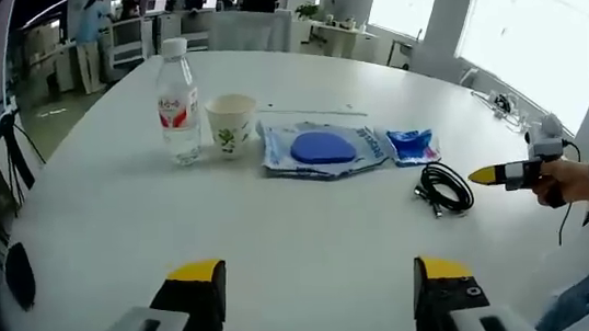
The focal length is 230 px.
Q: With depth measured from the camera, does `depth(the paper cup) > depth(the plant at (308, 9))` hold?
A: No.
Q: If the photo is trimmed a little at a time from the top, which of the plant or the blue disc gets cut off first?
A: The plant.
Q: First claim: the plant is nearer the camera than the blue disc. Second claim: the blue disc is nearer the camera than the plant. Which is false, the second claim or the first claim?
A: The first claim.
